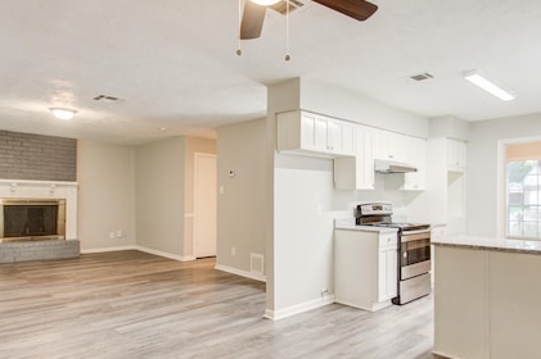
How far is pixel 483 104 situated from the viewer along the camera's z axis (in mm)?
5018

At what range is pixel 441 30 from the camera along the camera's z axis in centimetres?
286

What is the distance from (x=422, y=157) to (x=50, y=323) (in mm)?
5346

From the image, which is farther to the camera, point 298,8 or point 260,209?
point 260,209

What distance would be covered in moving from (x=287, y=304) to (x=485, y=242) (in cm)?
218

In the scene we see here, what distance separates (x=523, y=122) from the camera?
5.58 m

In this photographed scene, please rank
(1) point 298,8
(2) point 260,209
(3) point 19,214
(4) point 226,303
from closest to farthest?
(1) point 298,8 < (4) point 226,303 < (2) point 260,209 < (3) point 19,214

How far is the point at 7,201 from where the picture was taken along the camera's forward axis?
315 inches

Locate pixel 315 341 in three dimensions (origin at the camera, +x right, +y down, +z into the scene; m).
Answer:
(0.42, 1.51, 3.42)

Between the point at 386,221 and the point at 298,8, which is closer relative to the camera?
the point at 298,8

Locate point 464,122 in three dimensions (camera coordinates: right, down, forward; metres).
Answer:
(3.19, -0.93, 6.05)

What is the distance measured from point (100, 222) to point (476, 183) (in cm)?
819

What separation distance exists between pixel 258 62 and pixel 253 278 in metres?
3.68

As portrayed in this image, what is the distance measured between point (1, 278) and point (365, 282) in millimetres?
5718

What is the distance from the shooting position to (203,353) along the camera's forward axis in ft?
10.5

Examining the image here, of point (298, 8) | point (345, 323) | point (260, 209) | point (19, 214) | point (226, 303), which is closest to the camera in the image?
point (298, 8)

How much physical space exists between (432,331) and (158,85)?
4000mm

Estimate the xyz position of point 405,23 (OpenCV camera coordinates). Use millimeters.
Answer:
(1000, -1143, 2776)

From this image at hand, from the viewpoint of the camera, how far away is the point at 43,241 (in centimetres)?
826

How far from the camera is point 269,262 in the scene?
4188 mm

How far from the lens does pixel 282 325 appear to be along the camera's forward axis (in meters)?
3.89

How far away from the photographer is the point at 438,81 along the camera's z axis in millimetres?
4084

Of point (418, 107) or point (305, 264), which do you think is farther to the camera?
point (418, 107)
